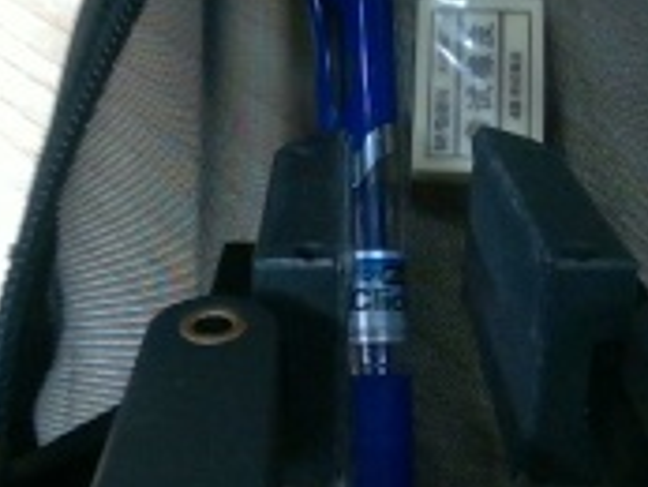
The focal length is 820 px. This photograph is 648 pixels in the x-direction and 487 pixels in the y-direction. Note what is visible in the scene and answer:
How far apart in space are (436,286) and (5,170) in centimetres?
8.6

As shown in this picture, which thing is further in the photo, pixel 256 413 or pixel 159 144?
pixel 159 144

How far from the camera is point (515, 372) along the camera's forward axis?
8.4 cm

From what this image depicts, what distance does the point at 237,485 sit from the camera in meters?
0.056

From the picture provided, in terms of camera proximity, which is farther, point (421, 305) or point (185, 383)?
point (421, 305)

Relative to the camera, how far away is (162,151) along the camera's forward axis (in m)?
0.155

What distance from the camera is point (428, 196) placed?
0.143m

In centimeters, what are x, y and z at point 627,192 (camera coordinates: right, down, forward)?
(5.5, -0.9, 14.6)

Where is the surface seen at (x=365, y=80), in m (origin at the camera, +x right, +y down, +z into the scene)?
(0.007, -0.027, 0.135)

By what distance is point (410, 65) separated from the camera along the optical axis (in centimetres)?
14.3

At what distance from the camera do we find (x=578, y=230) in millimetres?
78

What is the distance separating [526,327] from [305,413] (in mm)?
23

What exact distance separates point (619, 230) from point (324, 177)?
0.076 m

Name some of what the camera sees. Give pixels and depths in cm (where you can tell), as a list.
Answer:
- blue pen (368,260)
- small eraser (477,84): 13.9 cm

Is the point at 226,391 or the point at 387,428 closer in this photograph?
the point at 226,391

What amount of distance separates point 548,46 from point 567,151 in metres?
0.021

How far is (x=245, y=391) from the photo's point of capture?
0.065 metres

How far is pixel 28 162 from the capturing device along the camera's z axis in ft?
0.523
